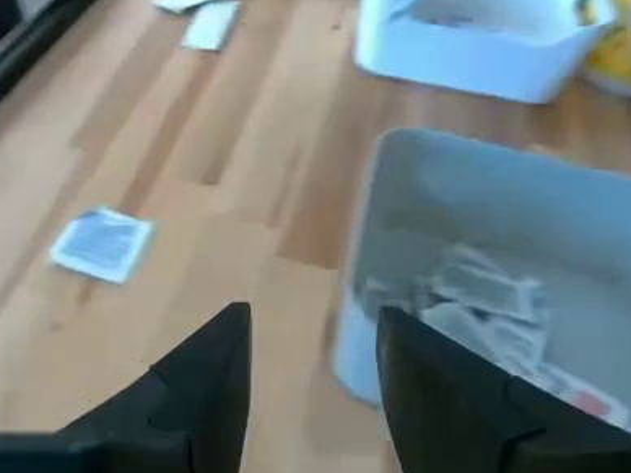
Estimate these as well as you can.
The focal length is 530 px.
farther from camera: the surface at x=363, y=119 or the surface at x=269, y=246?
surface at x=363, y=119
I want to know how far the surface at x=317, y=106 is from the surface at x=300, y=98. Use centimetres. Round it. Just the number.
2
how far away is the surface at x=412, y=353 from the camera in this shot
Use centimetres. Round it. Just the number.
9
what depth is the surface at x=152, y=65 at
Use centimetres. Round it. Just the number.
44
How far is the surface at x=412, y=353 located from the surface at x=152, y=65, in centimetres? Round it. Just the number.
42
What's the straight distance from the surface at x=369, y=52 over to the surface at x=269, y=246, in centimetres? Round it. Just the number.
22
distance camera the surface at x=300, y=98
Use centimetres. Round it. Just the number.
44
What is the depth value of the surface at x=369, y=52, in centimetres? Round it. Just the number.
46
